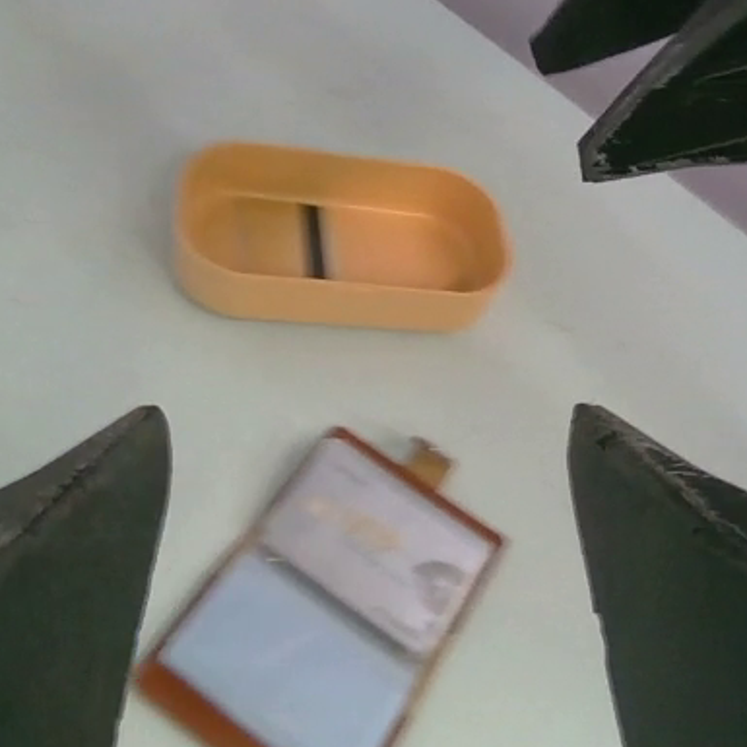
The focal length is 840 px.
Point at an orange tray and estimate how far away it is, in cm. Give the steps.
Pixel: (328, 239)
Opposite edges: (177, 225), (508, 252)
Apparent size = √((508 - 177)² + (252 - 225)²) = 332 px
Actual size ≈ 19.1 cm
Distance = focal length × actual size / apparent size = 840 × 19.1 / 332 = 48.3 cm
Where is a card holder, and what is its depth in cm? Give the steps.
Pixel: (290, 666)
Opposite edges: (241, 538), (426, 679)
Apparent size = √((426 - 241)² + (679 - 538)²) = 233 px
Actual size ≈ 10.2 cm
Distance = focal length × actual size / apparent size = 840 × 10.2 / 233 = 36.8 cm
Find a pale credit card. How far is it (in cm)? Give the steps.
Pixel: (363, 536)
Opposite edges: (291, 485), (461, 604)
Apparent size = √((461 - 291)² + (604 - 485)²) = 208 px
Actual size ≈ 9.4 cm
Distance = focal length × actual size / apparent size = 840 × 9.4 / 208 = 38.0 cm
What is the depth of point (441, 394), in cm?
46.4
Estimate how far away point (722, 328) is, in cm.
55.6
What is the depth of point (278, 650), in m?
0.351
